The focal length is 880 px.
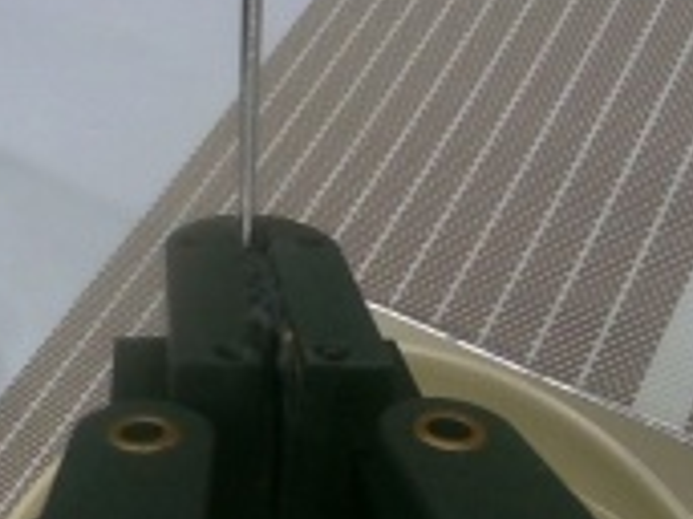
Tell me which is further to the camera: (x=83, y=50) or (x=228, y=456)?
(x=83, y=50)

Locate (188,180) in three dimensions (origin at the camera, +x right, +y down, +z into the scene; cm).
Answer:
(-5.3, -2.6, 28.9)

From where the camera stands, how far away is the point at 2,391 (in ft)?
0.822

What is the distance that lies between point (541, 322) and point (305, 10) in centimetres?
15.4

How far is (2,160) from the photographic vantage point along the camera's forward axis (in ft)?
1.019

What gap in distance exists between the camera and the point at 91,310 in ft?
0.862

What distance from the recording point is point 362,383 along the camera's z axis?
78mm

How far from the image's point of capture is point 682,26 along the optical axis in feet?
0.956

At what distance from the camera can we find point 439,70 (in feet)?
0.978

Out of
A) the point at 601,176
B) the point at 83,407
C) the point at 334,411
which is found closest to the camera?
the point at 334,411

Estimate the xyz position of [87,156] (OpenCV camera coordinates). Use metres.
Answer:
(-0.093, -0.037, 0.304)

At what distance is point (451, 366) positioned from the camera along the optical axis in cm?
15.3

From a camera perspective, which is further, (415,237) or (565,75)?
(565,75)

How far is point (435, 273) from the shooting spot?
25.2cm

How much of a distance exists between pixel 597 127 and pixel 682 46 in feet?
0.132

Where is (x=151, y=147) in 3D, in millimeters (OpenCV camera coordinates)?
(-68, -39, 300)

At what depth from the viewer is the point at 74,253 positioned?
27.7cm

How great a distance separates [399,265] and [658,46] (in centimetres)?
10.8

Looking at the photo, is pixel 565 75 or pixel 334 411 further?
pixel 565 75

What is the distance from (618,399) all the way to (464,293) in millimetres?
45

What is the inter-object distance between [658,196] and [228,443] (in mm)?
203

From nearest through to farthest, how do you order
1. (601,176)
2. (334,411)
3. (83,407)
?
(334,411)
(83,407)
(601,176)
